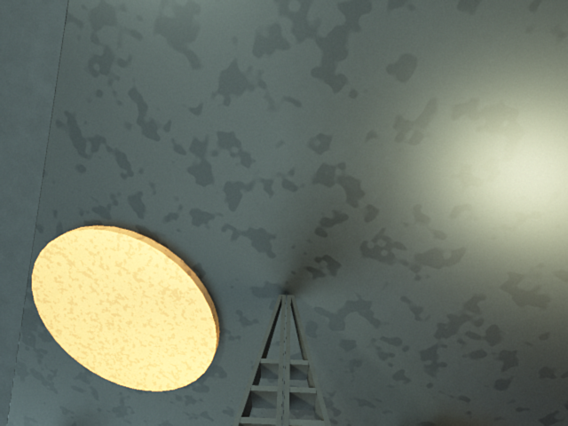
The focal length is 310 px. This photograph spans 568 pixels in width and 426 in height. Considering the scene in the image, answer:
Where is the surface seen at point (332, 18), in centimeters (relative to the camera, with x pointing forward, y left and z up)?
(9.4, -1.5, 5.9)

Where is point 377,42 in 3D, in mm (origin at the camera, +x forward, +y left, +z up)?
(94, -28, 52)

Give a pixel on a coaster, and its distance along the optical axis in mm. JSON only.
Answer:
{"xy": [126, 308], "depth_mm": 149}

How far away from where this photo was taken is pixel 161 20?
0.10 m

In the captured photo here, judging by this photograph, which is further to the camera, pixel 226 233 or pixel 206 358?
pixel 206 358

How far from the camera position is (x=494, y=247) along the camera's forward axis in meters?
0.11

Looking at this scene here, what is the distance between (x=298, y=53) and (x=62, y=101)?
0.09 metres

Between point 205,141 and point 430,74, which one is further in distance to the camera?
point 205,141

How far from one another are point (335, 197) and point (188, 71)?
2.67 inches

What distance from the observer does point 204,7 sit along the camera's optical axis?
9.9 cm

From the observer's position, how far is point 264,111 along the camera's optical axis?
10.7cm

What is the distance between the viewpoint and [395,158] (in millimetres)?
106

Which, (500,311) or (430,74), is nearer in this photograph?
(430,74)

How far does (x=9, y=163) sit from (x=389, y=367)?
1.36 metres

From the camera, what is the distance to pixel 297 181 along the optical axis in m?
0.12

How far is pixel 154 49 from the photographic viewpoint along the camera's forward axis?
10.6 cm

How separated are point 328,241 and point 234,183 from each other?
1.69 inches

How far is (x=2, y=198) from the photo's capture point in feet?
3.68
